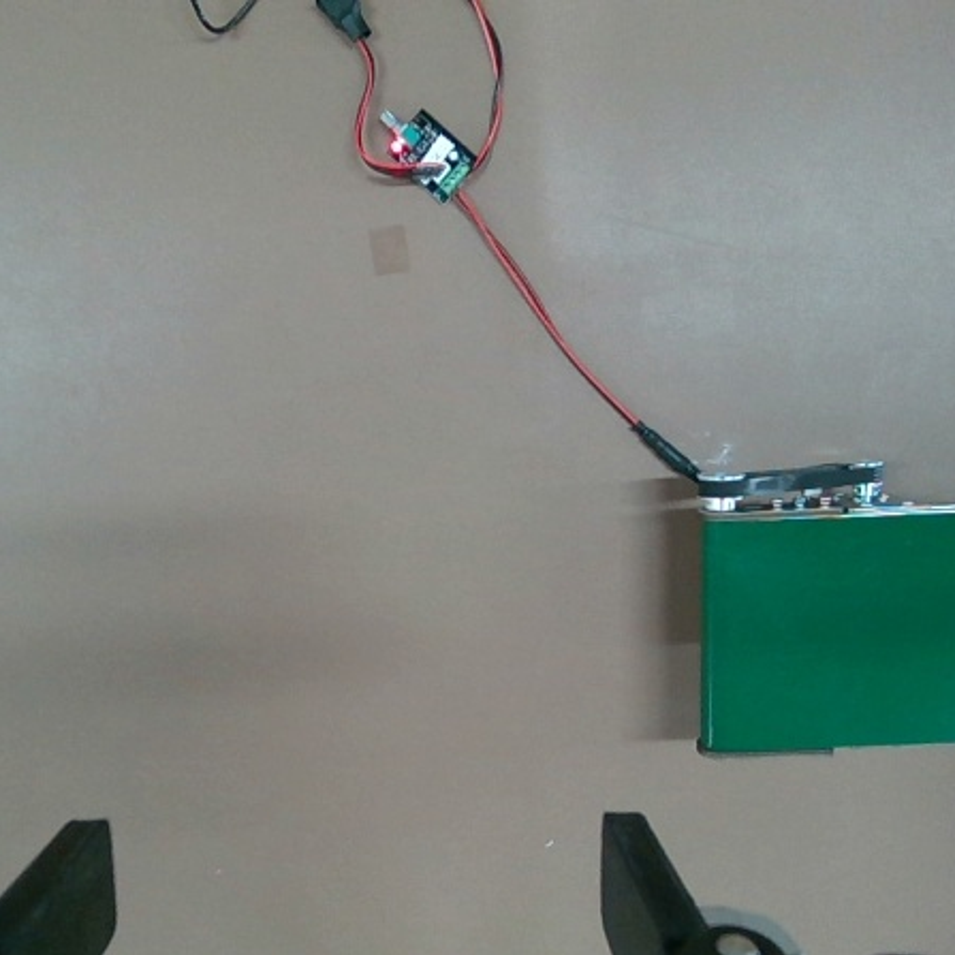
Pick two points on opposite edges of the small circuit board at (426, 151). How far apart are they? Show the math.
True span ≈ 6.7 cm
Edges: (384, 112), (461, 183)
Span in the image = √((461 − 384)² + (183 − 112)²) = 105 px
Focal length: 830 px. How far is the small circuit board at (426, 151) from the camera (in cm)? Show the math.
Distance = focal length × true span / span in the image = 830 × 6.7 / 105 = 53.0 cm
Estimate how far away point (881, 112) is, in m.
0.514
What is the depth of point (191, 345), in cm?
55.9
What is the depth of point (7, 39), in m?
0.528
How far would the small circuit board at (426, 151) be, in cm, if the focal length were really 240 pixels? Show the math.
Distance = focal length × true span / span in the image = 240 × 6.7 / 105 = 15.3 cm
